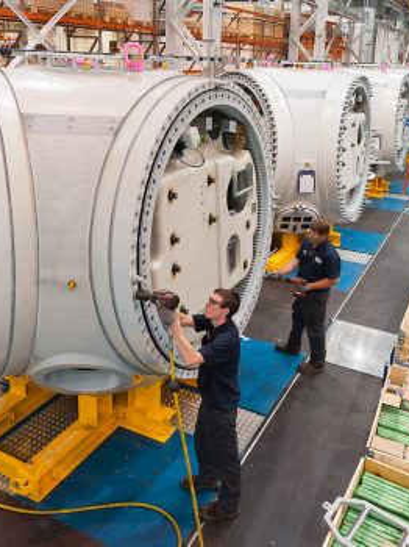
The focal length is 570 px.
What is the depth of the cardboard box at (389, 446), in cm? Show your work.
Endpoints: (370, 442), (404, 452)
Real size ≈ 21.5 cm
Size in the image = sqrt((404 - 370)^2 + (452 - 442)^2) = 35 px
Distance from the camera = focal length * real size / size in the image = 570 * 21.5 / 35 = 350.1 cm
